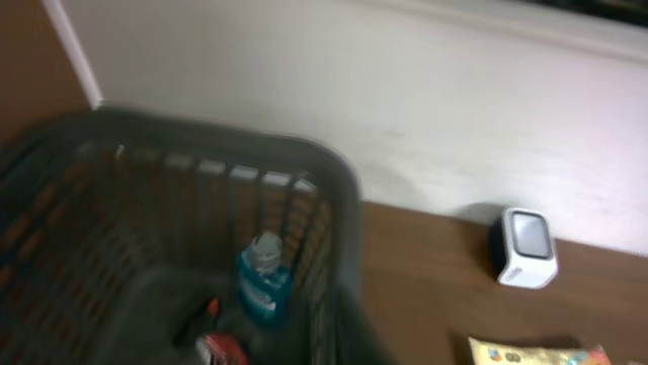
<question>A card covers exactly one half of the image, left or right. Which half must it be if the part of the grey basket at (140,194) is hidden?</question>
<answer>Left.</answer>
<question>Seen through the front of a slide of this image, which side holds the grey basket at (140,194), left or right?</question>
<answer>Left.</answer>
